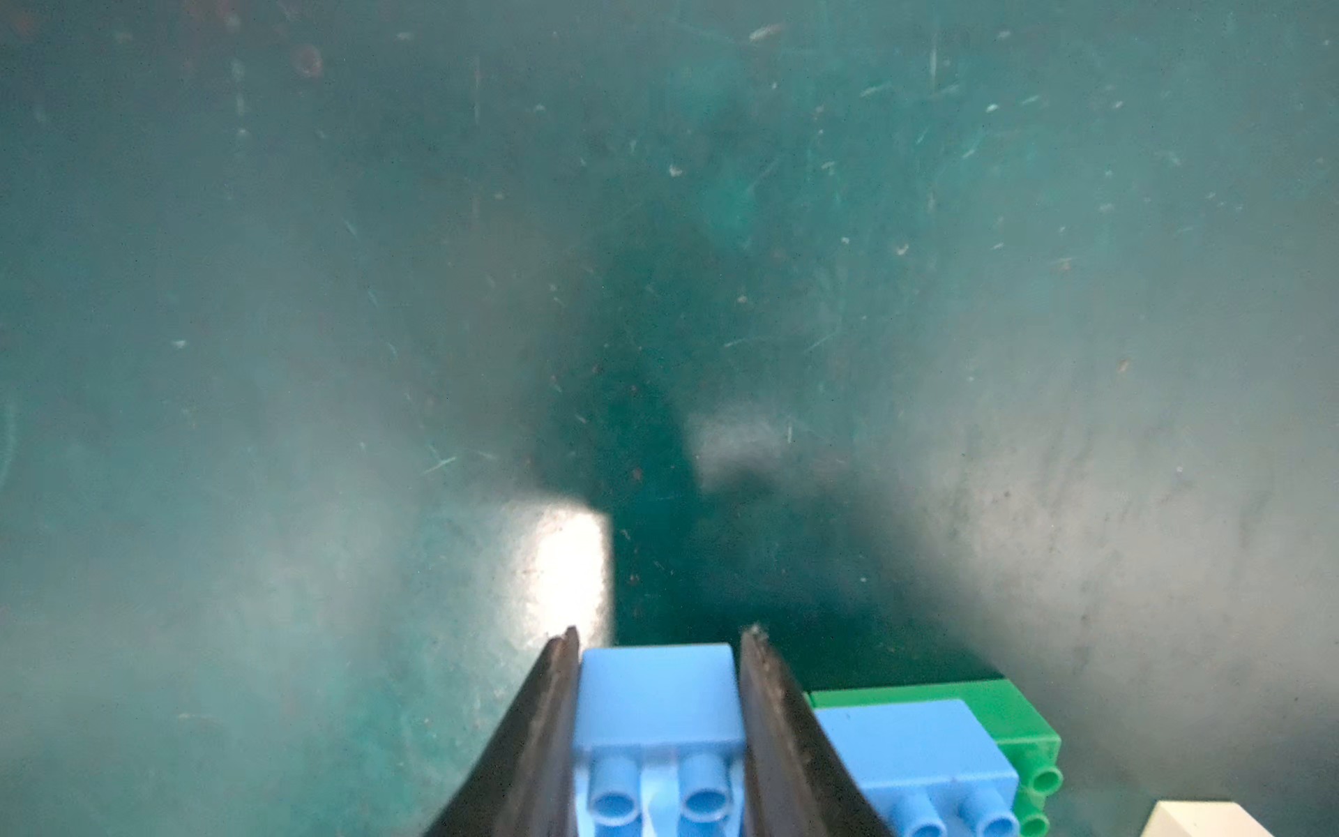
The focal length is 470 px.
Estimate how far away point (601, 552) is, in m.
0.124
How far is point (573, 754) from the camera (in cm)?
8.1
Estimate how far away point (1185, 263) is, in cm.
11.6
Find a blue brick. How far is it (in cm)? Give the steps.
Position in the image: (657, 739)
Endpoints: (573, 740), (744, 740)
Apparent size = 744 - 573 = 171 px
Actual size: about 3.0 cm
Distance = focal length * actual size / apparent size = 470 * 3.0 / 171 = 8.2 cm
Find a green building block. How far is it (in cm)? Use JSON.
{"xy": [1015, 725], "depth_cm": 12.7}
